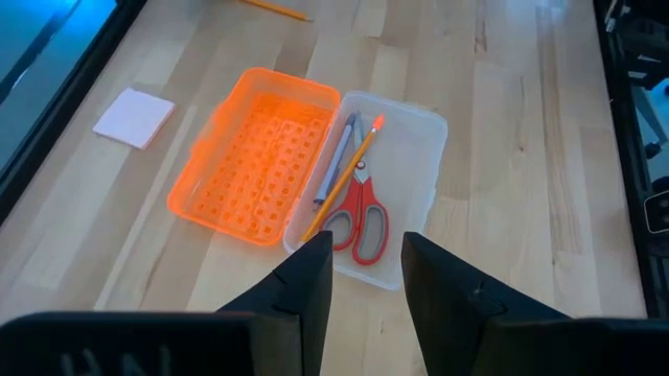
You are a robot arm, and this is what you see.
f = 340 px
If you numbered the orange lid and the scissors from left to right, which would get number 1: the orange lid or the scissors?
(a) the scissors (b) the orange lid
b
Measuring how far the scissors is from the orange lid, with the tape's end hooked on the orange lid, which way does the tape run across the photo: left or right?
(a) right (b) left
a
